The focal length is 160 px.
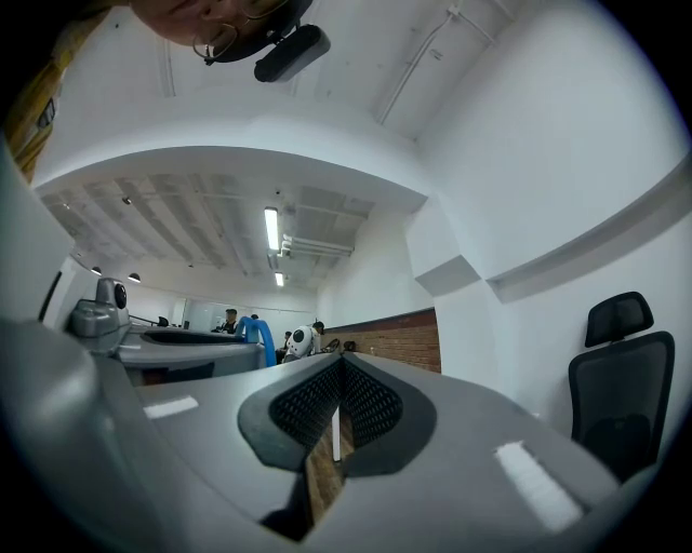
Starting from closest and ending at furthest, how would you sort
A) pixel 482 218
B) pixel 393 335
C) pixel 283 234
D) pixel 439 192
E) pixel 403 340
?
pixel 482 218, pixel 439 192, pixel 403 340, pixel 393 335, pixel 283 234

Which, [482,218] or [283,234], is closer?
[482,218]

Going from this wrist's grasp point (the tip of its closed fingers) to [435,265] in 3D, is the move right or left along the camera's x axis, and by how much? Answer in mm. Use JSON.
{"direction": "right", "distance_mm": 559}

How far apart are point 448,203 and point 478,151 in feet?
1.452

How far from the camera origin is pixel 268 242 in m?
2.834

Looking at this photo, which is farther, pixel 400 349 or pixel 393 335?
pixel 393 335

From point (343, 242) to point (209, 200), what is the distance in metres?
2.803

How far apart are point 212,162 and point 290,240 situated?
1.995m

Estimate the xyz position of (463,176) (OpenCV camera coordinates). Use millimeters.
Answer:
(824, -667, 917)

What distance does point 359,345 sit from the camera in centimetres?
262.4

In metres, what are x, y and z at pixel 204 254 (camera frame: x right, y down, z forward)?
(-4.238, -0.476, 3.930)

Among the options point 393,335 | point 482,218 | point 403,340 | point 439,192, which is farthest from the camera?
point 393,335

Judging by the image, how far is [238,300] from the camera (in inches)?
204.94

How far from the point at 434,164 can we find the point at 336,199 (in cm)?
152.2

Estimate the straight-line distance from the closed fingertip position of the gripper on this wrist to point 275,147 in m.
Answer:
1.060

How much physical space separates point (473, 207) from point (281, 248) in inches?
120.98

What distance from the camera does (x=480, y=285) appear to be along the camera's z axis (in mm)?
775

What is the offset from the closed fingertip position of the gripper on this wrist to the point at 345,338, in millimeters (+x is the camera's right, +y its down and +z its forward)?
(-32, 1390, 3175)

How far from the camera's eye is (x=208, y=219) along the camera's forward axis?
2.739 meters

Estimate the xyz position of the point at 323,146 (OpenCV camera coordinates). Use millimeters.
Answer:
(-149, -788, 882)

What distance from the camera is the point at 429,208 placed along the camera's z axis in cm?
103.2

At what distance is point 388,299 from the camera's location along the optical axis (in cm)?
179.3

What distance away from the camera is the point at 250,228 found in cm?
322.8

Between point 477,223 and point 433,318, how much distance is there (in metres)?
0.852

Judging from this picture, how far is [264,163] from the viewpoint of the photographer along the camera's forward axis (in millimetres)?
801

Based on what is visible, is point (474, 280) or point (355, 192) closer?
point (474, 280)

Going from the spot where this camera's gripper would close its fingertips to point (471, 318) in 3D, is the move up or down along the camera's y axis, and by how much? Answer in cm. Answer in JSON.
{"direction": "down", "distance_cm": 22.8}
